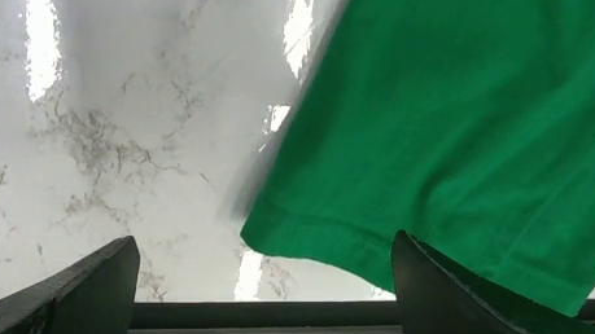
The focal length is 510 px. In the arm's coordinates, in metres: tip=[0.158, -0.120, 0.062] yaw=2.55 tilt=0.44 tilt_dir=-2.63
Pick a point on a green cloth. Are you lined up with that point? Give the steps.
Green cloth: pixel (486, 113)
Where the gripper would land: (233, 168)
Offset right in the image ≈ 0.102 m
Offset up in the image ≈ 0.017 m
Image right, in the arm's axes = (cos(yaw), sin(yaw)) = (cos(2.55), sin(2.55)) = (-0.830, 0.558)
Image up, in the arm's axes = (-sin(yaw), cos(yaw)) = (-0.558, -0.830)
Move = offset right × image right + offset up × image up = 0.102 × (-0.830, 0.558) + 0.017 × (-0.558, -0.830) = (-0.094, 0.043) m
Goal = tip + move = (0.158, -0.120) + (-0.094, 0.043) = (0.064, -0.077) m
Length of the move = √((-0.094)² + 0.043²) = 0.103 m
Lined up (within 0.02 m)? 0.103 ≥ 0.02, so no
